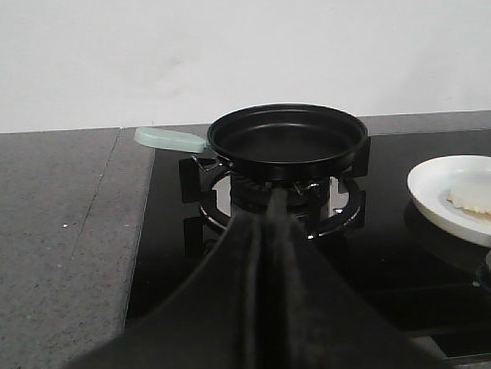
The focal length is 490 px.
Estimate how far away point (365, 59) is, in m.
0.795
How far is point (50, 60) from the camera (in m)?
0.720
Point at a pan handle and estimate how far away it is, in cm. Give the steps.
Location: (156, 138)
Edges: (134, 135), (206, 145)
Size in the image = √((206 − 134)² + (145 − 135)²) = 73 px
True size ≈ 6.6 cm
Depth = focal length × true size ÷ size in the image = 490 × 6.6 ÷ 73 = 44.3 cm
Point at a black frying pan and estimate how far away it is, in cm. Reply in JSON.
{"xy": [284, 143], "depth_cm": 56.2}
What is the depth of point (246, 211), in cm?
50.8
